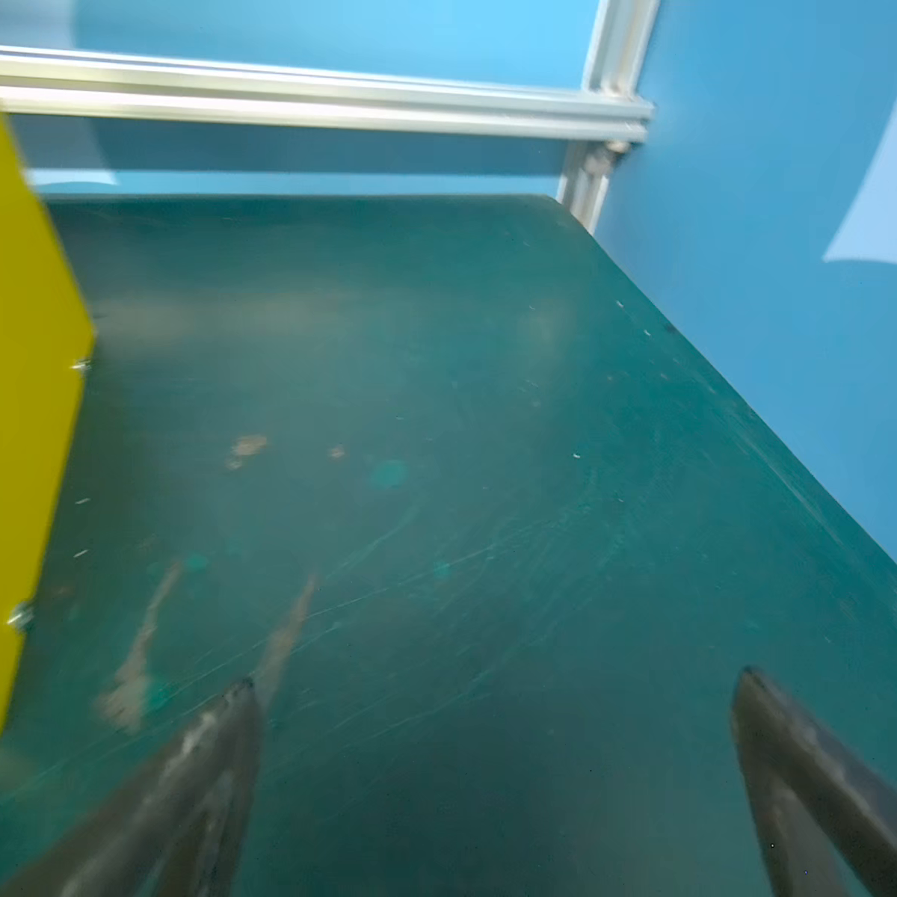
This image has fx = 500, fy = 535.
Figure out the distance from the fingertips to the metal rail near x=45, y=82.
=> Approximately 41.9 cm.
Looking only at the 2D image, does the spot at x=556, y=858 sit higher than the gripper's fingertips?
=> No.
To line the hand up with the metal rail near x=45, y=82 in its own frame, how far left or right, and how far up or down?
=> 26.7 cm to the left / 11.7 cm up.
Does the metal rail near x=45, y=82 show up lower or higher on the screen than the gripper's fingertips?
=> Higher.
